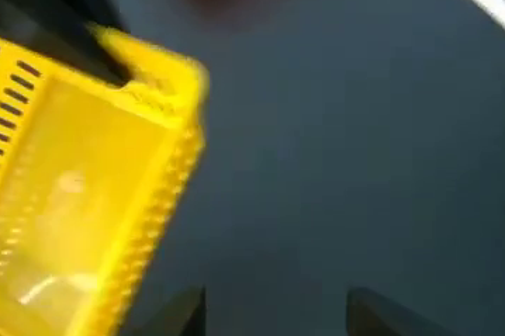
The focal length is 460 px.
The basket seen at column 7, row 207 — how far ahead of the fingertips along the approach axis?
About 12 centimeters.
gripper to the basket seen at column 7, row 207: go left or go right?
Left.
